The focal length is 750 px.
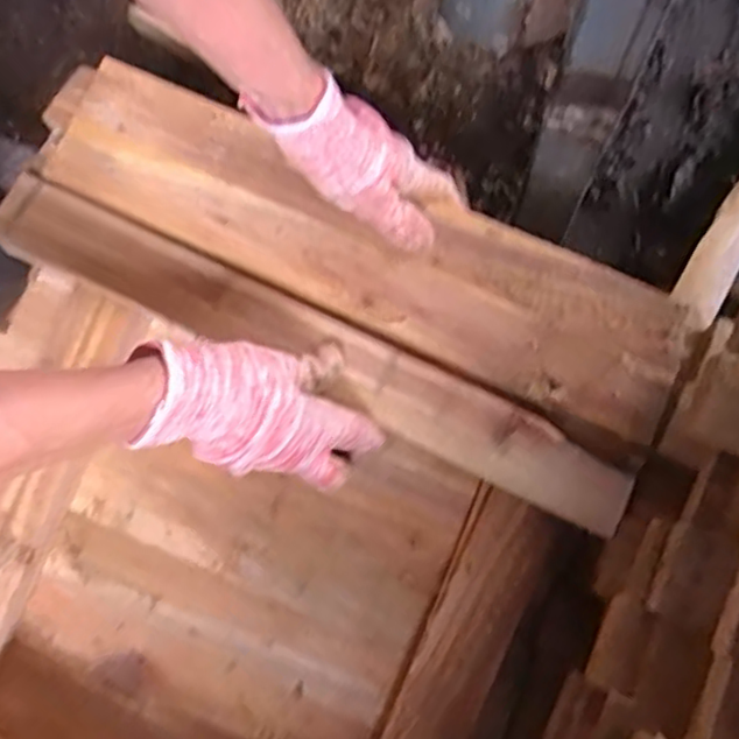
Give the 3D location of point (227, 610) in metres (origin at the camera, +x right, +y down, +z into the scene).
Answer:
(-0.106, 0.181, 0.565)

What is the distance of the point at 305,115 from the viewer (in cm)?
43.9

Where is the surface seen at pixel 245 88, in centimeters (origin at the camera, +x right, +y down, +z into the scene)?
(-7.0, -15.9, 42.6)

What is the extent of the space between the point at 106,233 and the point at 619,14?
39.6 cm

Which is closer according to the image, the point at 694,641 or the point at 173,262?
the point at 694,641

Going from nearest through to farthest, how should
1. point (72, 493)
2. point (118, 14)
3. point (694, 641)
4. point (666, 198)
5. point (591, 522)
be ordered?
1. point (694, 641)
2. point (591, 522)
3. point (72, 493)
4. point (666, 198)
5. point (118, 14)

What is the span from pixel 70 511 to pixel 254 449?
0.716 ft

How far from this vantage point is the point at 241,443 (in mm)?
446

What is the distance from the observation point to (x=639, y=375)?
518mm

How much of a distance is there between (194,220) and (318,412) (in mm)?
186

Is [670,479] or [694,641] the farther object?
[670,479]

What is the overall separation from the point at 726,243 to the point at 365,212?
550 millimetres

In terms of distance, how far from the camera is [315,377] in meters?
0.50

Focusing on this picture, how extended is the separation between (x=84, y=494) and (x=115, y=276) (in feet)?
0.56

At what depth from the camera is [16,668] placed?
56.5cm

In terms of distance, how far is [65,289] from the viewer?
2.052ft

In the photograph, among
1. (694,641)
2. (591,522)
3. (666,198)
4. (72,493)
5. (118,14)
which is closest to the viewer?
(694,641)

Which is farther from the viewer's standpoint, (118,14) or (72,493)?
(118,14)

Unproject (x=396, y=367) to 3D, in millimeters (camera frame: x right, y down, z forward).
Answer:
(19, -1, 523)

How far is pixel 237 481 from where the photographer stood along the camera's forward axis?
0.59 metres

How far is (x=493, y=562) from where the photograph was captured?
0.53 m

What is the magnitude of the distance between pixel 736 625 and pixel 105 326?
18.20 inches

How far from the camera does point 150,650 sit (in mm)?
558
